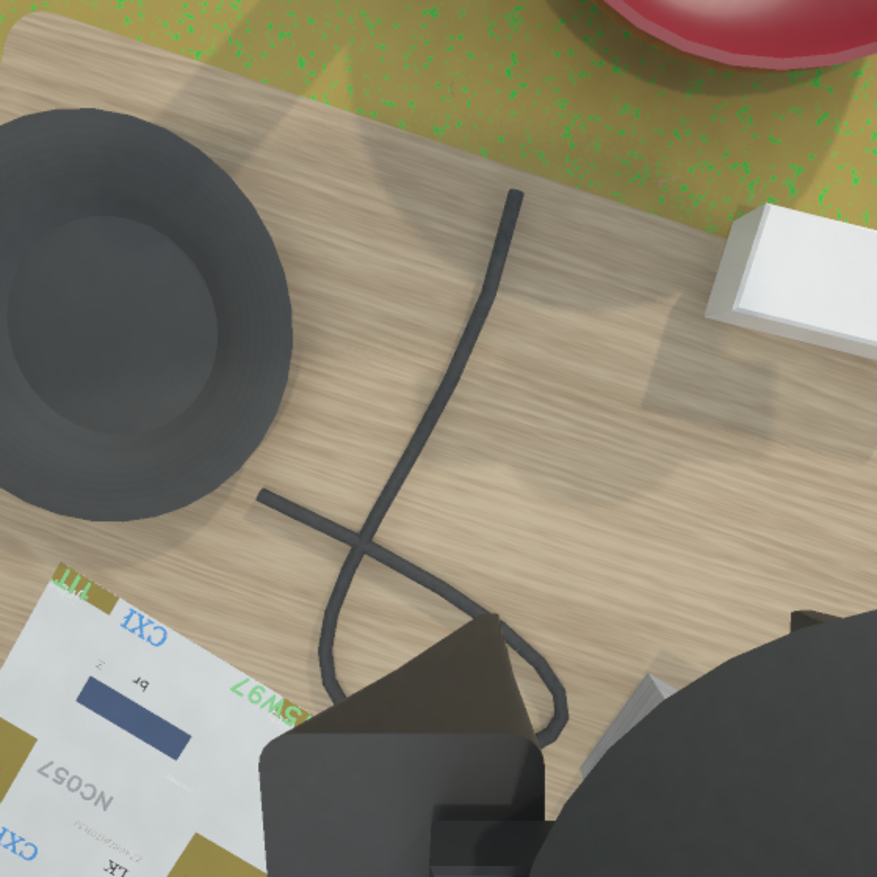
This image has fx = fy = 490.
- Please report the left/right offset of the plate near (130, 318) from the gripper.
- Left: 16.8 cm
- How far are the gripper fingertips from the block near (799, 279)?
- About 13.3 cm
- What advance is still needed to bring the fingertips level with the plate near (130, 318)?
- About 8.8 cm
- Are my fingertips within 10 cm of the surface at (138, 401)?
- Nope
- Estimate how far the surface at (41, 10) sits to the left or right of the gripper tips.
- Left: 19.5 cm
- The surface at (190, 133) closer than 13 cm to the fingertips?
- Nope
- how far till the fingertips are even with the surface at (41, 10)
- About 9.2 cm
